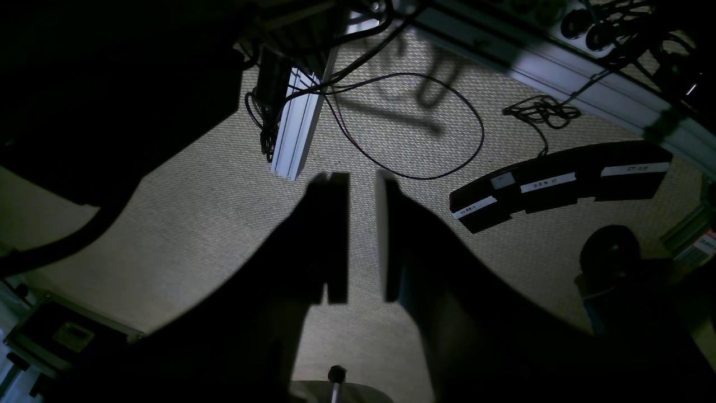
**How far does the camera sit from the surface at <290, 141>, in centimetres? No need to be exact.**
about 48 cm

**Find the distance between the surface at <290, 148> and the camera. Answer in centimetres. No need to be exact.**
about 49 cm

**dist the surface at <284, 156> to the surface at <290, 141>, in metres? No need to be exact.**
about 0.03 m

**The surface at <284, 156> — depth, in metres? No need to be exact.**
about 0.50 m

